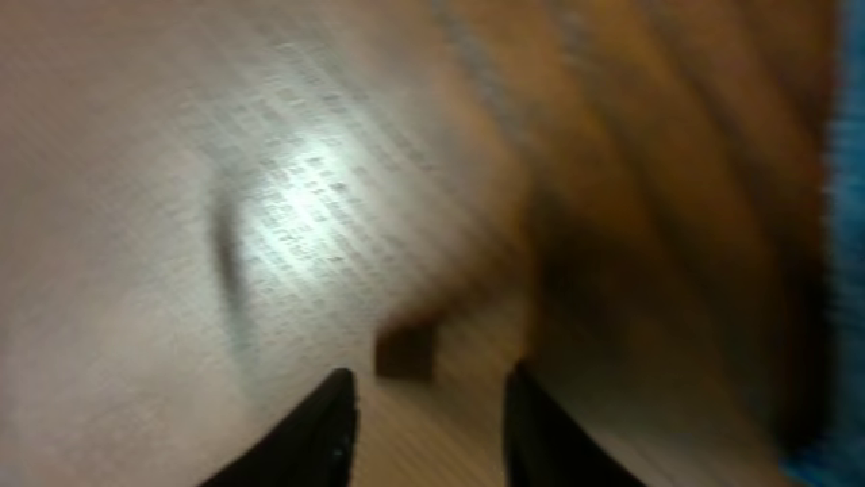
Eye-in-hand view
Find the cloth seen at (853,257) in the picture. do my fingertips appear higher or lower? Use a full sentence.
The fingertips are lower in the picture.

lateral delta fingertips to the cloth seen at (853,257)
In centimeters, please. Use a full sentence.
Centering the tool tip on the cloth seen at (853,257) calls for a sideways translation of 7.0 centimeters to the right.

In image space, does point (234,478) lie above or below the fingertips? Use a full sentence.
Point (234,478) appears below the fingertips in the picture.

